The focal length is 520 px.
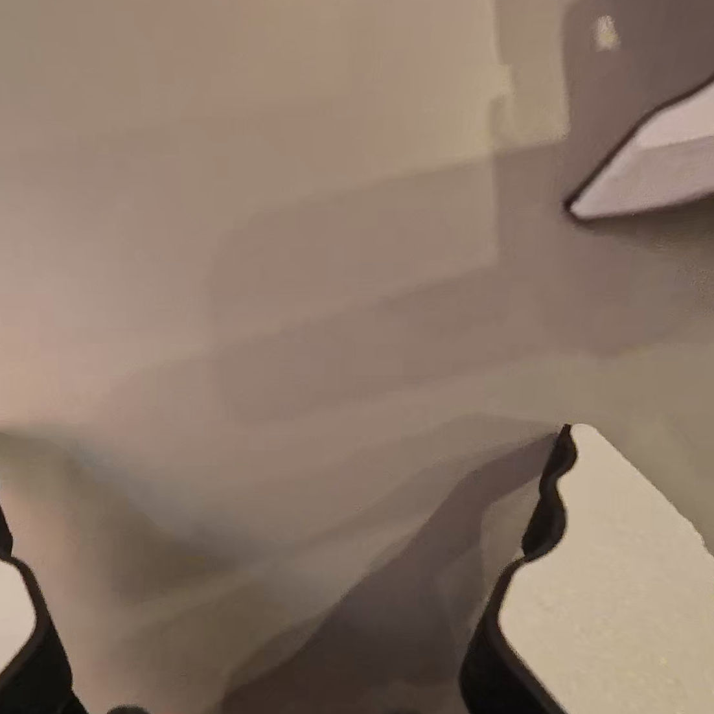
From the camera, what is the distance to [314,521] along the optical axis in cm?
12.8

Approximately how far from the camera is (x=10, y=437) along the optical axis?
0.118m

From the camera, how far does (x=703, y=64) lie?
0.161 metres

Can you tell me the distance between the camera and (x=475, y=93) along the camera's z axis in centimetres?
15.1

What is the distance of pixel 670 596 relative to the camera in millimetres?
78

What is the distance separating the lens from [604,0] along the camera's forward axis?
6.27 inches

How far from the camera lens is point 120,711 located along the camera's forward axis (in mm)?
50

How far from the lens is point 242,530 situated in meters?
0.125

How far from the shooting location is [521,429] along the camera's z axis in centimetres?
14.1
